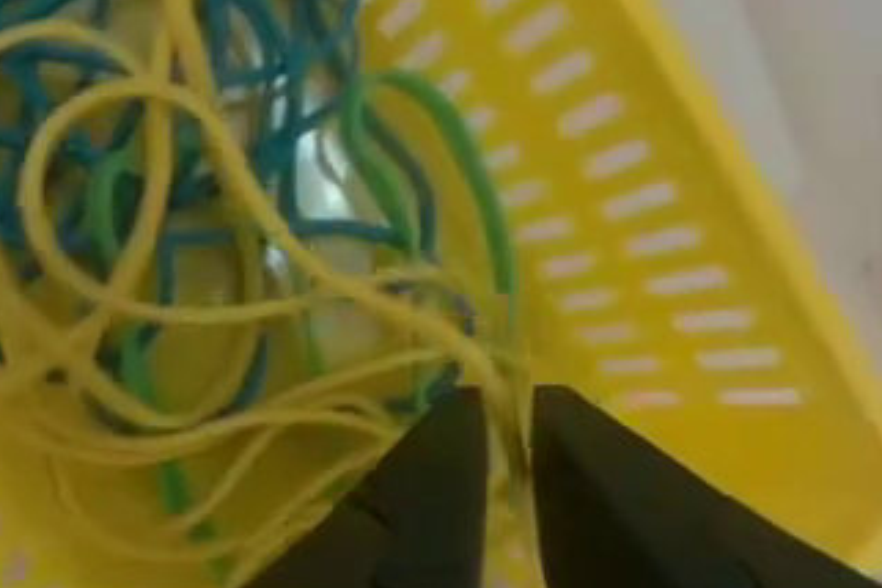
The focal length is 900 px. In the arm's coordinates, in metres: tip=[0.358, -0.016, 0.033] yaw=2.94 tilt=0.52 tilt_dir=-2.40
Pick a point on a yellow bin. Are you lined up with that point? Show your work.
Yellow bin: at (685, 320)
Spot straight below the gripper: (409, 394)
Gap right in the image ≈ 0.034 m
Gap up in the image ≈ 0.013 m
Image right, in the arm's axes = (cos(yaw), sin(yaw)) = (cos(2.94), sin(2.94)) = (-0.980, 0.200)
Image up, in the arm's axes = (-sin(yaw), cos(yaw)) = (-0.200, -0.980)
Move = gap right × image right + gap up × image up = 0.034 × (-0.980, 0.200) + 0.013 × (-0.200, -0.980) = (-0.036, -0.006) m
Goal = tip + move = (0.358, -0.016) + (-0.036, -0.006) = (0.322, -0.022) m
Distance to move = √((-0.036)² + (-0.006)²) = 0.036 m
Lined up (within 0.02 m)? 0.036 ≥ 0.02, so no
